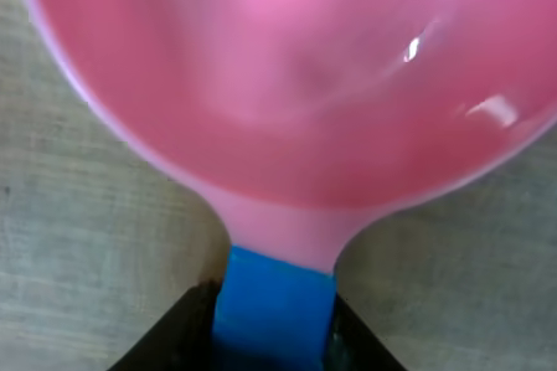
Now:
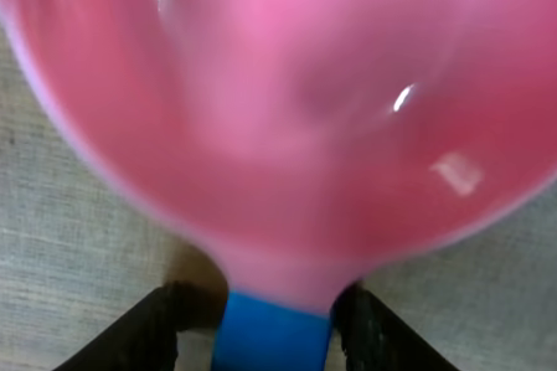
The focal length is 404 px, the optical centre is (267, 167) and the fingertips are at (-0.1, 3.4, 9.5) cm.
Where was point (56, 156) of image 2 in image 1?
[50, 202]
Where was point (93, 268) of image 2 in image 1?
[89, 307]
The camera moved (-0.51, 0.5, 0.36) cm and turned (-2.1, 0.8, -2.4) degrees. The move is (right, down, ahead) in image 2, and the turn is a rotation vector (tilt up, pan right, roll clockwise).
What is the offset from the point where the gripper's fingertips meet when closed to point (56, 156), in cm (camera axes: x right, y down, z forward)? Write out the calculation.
Same point in image 1: (50, 202)
Lens distortion: small
Without the rotation = (50, 202) rotated by (2.1, -0.8, 2.4) degrees = (42, 178)
Parallax in y = 178 - 156 = 22 px
Pixels from centre = 178 - 167 = 11 px
Depth = (focal length · move down - pixels from centre · move ahead) / parallax = (404 · 0.5 - 11 · 0.36) / 22 = (202 - 3.96) / 22 = 198.04 / 22 = 9.0 cm
Right of the camera = (x - centre x) · depth / focal length = (56 - 267) · 9.0 / 404 = -4.7 cm
Down from the camera = (y - centre y) · depth / focal length = (156 - 167) · 9.0 / 404 = -0.2 cm
Offset = (right, down, depth) - fingertips = (-4.7, -0.2, 9.0) - (-0.1, 3.4, 9.5) = (-4.6, -3.6, -0.5) cm
If I closed now, would that point be between the fingertips? no
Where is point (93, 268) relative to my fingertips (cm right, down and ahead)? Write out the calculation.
Same point in image 1: (89, 307)
Lens distortion: small
Without the rotation = (89, 307) rotated by (2.1, -0.8, 2.4) degrees = (79, 284)
Parallax in y = 284 - 268 = 16 px
Pixels from centre = 284 - 167 = 117 px
Depth = (focal length · move down - pixels from centre · move ahead) / parallax = (404 · 0.5 - 117 · 0.36) / 16 = (202 - 42.12) / 16 = 159.88 / 16 = 10.0 cm
Right of the camera = (x - centre x) · depth / focal length = (93 - 267) · 10.0 / 404 = -4.3 cm
Down from the camera = (y - centre y) · depth / focal length = (268 - 167) · 10.0 / 404 = 2.5 cm
Offset = (right, down, depth) - fingertips = (-4.3, 2.5, 10.0) - (-0.1, 3.4, 9.5) = (-4.2, -0.9, 0.5) cm
If I closed now, would that point be between the fingertips? maybe
